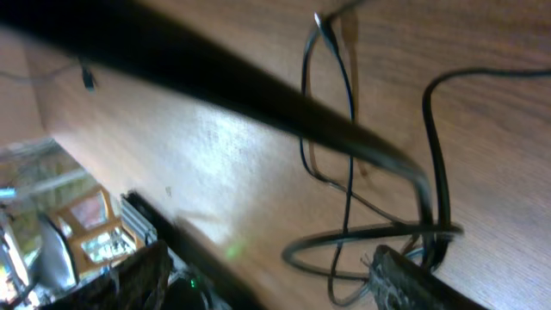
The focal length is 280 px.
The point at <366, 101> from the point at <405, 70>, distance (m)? 0.032
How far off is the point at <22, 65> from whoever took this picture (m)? 0.556
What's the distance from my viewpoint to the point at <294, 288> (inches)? 12.3
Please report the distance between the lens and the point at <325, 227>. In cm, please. 25.9
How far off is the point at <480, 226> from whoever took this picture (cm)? 18.4
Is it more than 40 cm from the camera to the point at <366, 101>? no
